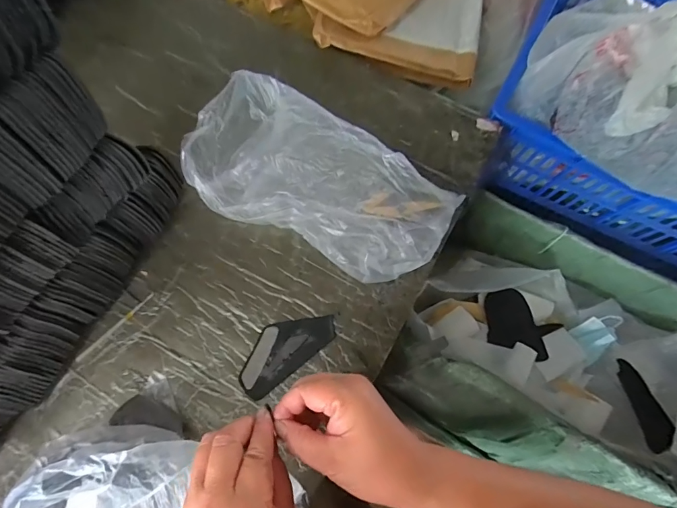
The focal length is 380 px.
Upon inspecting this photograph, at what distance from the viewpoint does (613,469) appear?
58.6cm

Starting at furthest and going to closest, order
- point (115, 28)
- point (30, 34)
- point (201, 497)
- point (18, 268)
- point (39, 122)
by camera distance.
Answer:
point (115, 28) > point (18, 268) > point (39, 122) > point (30, 34) > point (201, 497)

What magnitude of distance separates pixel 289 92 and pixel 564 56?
39.4 cm

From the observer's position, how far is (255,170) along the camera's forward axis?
1.755 feet

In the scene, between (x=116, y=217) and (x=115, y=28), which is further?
(x=115, y=28)

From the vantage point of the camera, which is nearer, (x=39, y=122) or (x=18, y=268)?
(x=39, y=122)

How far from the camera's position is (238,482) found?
24.8cm

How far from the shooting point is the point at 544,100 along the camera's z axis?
2.057 feet

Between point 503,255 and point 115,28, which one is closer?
point 115,28

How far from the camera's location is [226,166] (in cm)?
52.7

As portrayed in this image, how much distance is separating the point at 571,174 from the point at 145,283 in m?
0.711

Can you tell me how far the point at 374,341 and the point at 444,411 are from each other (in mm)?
346

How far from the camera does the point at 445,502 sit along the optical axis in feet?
0.894

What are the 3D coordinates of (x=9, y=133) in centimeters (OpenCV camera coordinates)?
(-27.9, -10.2, 29.1)

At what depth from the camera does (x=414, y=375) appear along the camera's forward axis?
67.0cm

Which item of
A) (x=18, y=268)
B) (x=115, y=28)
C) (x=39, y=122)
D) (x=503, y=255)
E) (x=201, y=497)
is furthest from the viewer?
(x=503, y=255)

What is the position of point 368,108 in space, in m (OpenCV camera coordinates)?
(0.047, -0.245, 0.656)

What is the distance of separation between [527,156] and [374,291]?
38.4 centimetres

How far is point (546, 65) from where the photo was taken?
62.2 cm

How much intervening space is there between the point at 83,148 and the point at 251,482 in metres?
0.345

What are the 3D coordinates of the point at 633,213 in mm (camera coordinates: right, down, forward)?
(486, -68, 705)

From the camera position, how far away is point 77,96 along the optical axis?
0.339 meters

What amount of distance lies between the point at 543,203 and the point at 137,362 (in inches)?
29.59
